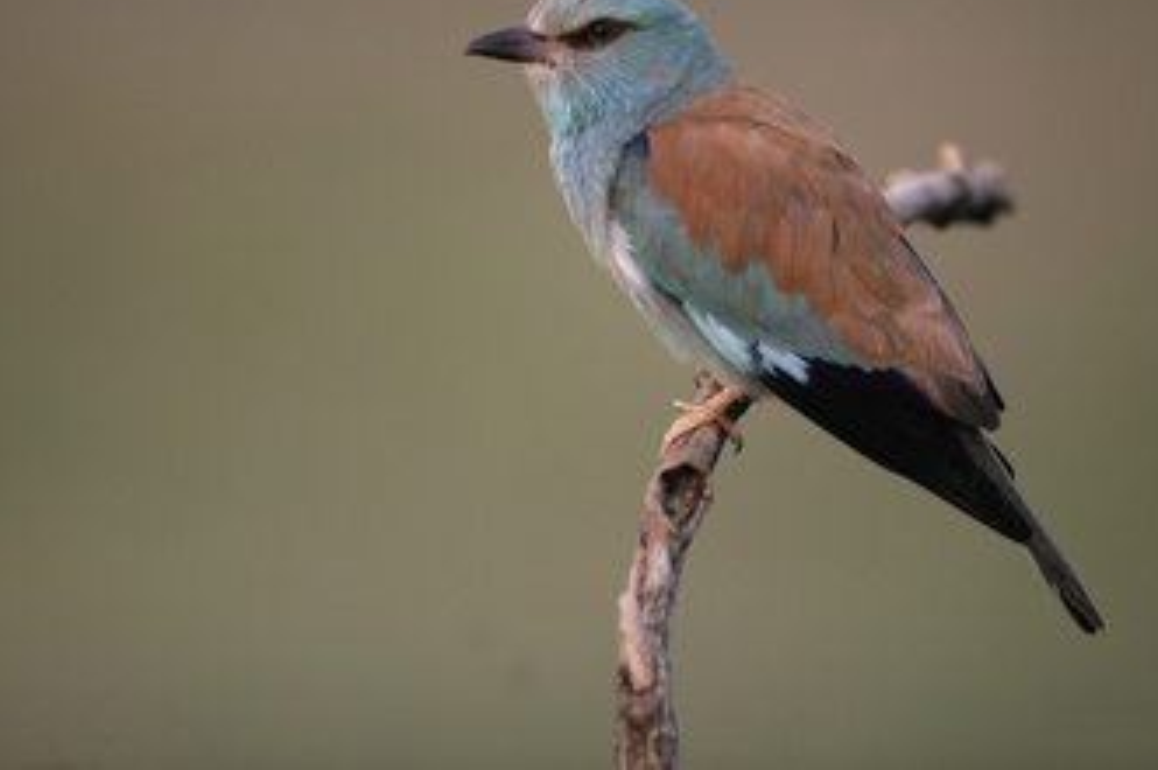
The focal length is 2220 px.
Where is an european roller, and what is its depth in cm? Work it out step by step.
Pixel: (760, 250)
Edge pixels: (537, 5), (1096, 628)
Size in pixels = √((1096 - 537)² + (628 - 5)²) = 837 px
Real size ≈ 27.0 cm
Distance from the camera = focal length × real size / size in pixels = 2220 × 27.0 / 837 = 71.6 cm
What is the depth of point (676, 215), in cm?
72.0
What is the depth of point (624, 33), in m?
0.754
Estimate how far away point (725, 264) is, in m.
0.715
